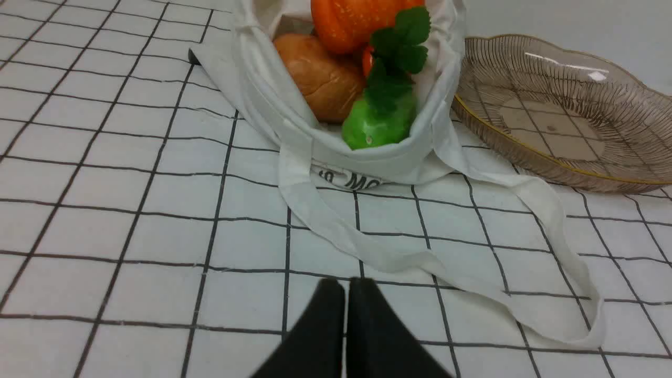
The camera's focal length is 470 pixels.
<question>Work out how far the bag at (x=367, y=158) is from the camera's viewpoint.
[A] 54.8 centimetres
[B] 31.3 centimetres
[C] 96.2 centimetres</question>
<answer>[B] 31.3 centimetres</answer>
<question>Where along the depth axis is the surface at (x=28, y=167), counting from the camera?
[A] 30.4 centimetres
[B] 51.8 centimetres</question>
<answer>[A] 30.4 centimetres</answer>
<question>Could you tell me how far apart the surface at (x=28, y=167) and the bag at (x=367, y=158) really are?
[A] 4.6 centimetres
[B] 21.8 centimetres
[C] 10.0 centimetres
[D] 2.1 centimetres</question>
<answer>[B] 21.8 centimetres</answer>
<question>camera-to-surface at (x=50, y=118) minus camera-to-surface at (x=259, y=310)?
[A] 14.8 centimetres
[B] 27.1 centimetres
[C] 4.4 centimetres
[D] 8.1 centimetres</question>
<answer>[D] 8.1 centimetres</answer>
<question>Depth reading at the surface at (x=476, y=230)?
[A] 33.9 centimetres
[B] 74.5 centimetres</question>
<answer>[A] 33.9 centimetres</answer>
